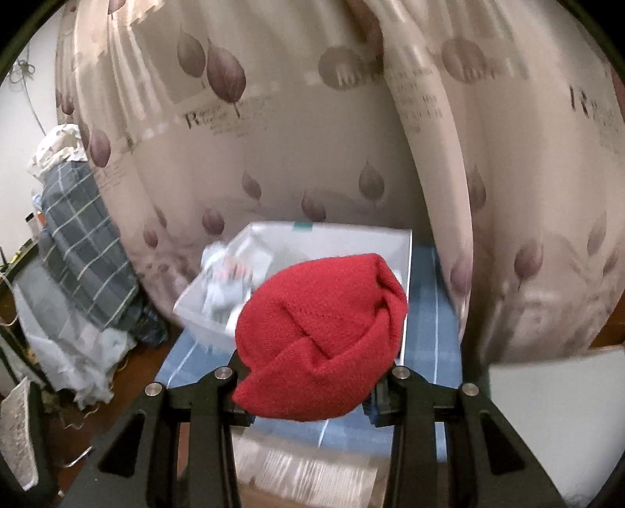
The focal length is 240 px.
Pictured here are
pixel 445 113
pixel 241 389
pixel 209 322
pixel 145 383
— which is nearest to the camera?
pixel 241 389

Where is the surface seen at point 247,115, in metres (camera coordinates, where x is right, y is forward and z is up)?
(-0.132, 0.409, 0.304)

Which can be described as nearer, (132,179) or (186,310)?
(186,310)

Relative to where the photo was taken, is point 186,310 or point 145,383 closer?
point 186,310

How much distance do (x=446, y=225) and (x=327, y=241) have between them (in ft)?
0.65

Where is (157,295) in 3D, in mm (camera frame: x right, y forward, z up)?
(-567, 747, -113)

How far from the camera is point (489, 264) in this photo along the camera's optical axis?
0.38 m

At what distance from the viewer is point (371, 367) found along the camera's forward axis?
0.07 m

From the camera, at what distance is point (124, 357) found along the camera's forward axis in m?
0.87

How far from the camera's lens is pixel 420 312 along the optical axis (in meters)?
0.36

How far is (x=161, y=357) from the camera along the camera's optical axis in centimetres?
90.4

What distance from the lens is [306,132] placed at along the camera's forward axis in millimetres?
407

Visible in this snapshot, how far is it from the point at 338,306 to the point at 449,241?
0.29 m

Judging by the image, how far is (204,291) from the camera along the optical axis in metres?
0.33

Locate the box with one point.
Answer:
(406, 250)

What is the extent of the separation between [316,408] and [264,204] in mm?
577

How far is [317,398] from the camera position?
61mm

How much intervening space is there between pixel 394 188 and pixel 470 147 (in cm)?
17.6
